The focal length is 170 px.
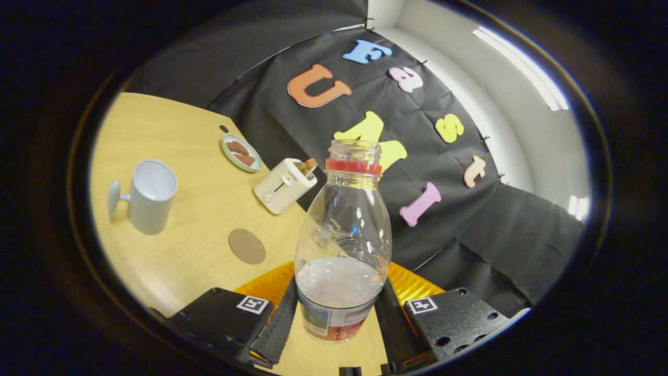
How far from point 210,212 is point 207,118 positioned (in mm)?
611

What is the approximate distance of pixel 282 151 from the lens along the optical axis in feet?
2.630

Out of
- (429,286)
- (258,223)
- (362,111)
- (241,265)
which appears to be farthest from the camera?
(362,111)

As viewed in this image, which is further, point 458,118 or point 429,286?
point 458,118

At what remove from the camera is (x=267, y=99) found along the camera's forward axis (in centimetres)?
74.8

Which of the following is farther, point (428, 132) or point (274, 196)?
point (428, 132)

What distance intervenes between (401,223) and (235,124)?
1165mm

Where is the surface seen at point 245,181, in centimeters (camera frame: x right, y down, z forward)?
(-32.7, -5.0, 53.4)

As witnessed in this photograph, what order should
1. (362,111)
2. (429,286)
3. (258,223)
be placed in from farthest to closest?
1. (362,111)
2. (258,223)
3. (429,286)

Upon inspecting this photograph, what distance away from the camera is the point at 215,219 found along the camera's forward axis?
31.8 cm

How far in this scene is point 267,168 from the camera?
76.6 cm

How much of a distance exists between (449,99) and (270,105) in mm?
1201

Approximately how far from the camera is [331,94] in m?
0.785

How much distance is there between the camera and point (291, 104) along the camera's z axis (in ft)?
2.527

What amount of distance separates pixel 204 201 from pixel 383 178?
0.800 metres

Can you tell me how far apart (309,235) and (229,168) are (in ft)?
1.842

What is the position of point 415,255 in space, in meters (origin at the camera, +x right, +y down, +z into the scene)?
(0.505, 0.457, 0.979)

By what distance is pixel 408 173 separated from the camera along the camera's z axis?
0.891 meters

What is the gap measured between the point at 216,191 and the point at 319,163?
0.530 metres

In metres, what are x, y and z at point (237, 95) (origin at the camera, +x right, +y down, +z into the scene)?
(-0.606, -0.681, 0.721)

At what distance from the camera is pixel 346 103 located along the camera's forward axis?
80.2cm

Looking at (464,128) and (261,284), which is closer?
(261,284)

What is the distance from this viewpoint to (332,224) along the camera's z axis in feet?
0.303
